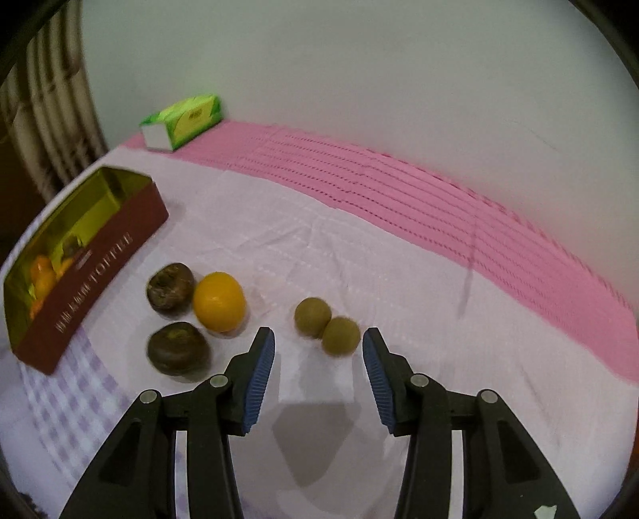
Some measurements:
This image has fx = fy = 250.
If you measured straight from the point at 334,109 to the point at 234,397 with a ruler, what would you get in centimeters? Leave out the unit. 35.5
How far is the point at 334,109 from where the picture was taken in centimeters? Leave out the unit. 29.4
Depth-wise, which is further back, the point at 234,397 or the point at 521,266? point at 521,266
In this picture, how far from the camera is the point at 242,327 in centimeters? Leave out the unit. 16.3
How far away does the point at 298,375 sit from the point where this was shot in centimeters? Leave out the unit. 14.6
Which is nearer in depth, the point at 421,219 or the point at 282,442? point at 282,442
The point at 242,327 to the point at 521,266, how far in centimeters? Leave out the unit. 28.9
